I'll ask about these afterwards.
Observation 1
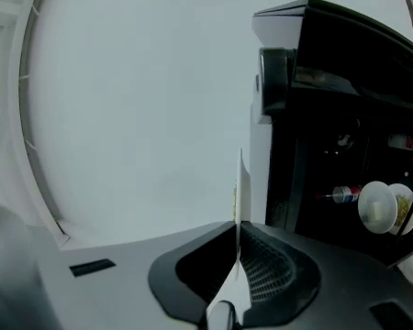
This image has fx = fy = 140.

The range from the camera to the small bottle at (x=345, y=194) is 12.1 inches.
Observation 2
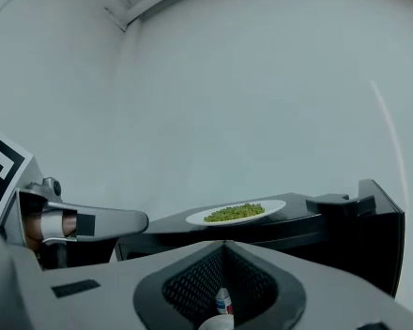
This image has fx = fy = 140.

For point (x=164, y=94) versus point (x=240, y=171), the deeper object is point (x=164, y=94).
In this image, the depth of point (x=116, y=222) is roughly 5.0 inches.
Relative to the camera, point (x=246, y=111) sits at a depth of 20.1 inches.
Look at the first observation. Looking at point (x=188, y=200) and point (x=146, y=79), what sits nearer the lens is point (x=146, y=79).
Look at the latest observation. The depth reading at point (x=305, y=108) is 16.7 inches.
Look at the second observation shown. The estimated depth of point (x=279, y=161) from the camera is 17.6 inches.
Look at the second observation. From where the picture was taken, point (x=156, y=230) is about 7.7 inches away.
